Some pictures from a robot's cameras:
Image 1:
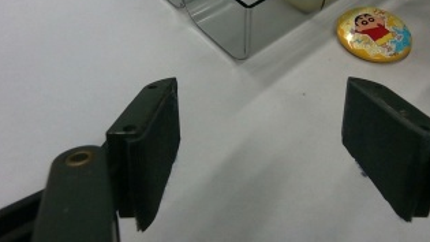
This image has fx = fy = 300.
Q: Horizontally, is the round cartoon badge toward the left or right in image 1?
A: right
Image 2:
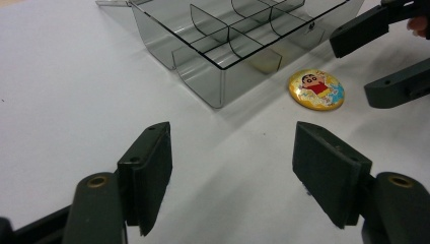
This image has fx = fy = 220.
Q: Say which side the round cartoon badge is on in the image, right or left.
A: right
